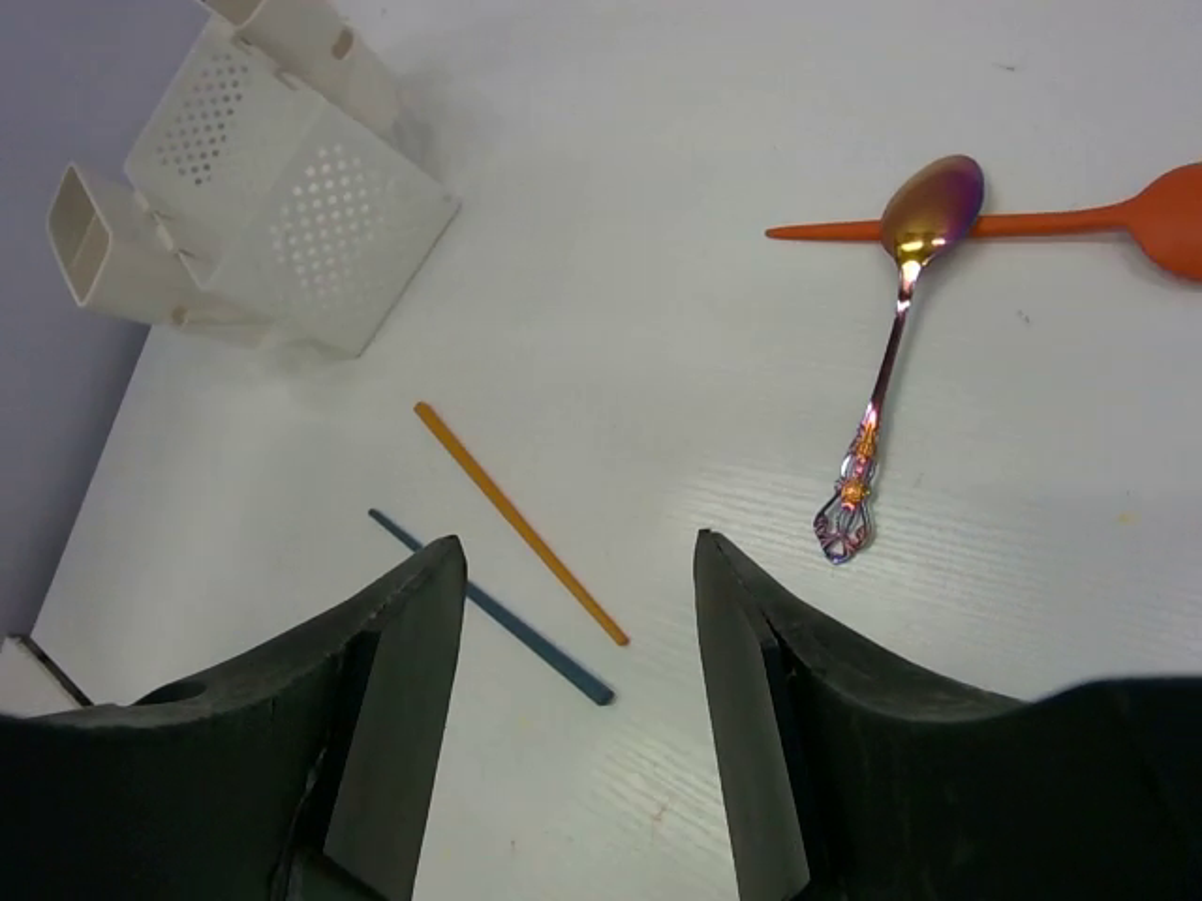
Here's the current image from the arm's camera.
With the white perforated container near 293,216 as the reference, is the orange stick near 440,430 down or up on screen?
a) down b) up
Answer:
a
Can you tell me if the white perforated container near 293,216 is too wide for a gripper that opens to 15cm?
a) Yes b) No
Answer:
b
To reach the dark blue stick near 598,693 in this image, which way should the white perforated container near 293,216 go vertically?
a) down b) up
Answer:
a
